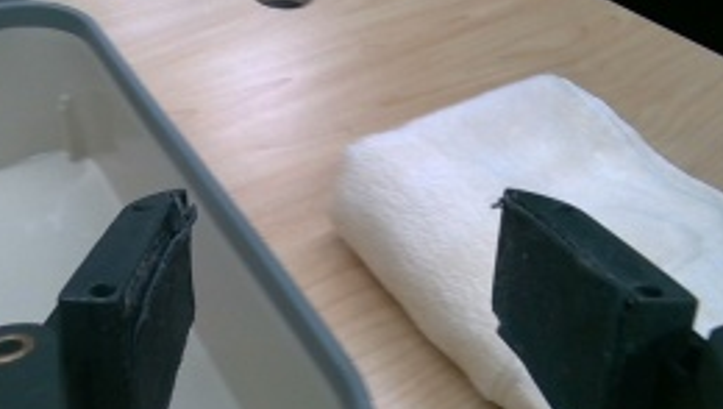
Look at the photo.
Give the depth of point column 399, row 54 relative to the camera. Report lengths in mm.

441 mm

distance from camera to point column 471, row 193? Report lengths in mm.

261 mm

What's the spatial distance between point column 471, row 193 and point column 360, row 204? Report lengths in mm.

47 mm

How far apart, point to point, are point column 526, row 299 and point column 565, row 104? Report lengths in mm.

257 mm

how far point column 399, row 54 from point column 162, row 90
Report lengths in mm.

171 mm

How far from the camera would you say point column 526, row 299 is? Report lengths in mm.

96 mm

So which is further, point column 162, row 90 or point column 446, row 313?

Point column 162, row 90

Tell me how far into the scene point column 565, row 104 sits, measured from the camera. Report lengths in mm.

330 mm

